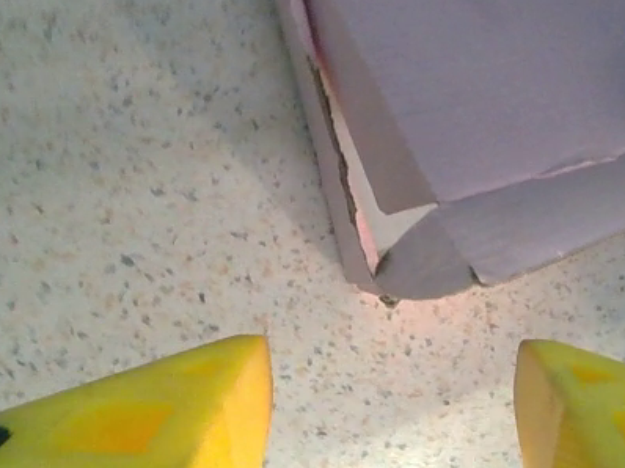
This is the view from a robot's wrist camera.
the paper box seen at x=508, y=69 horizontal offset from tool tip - right: 0.04 metres
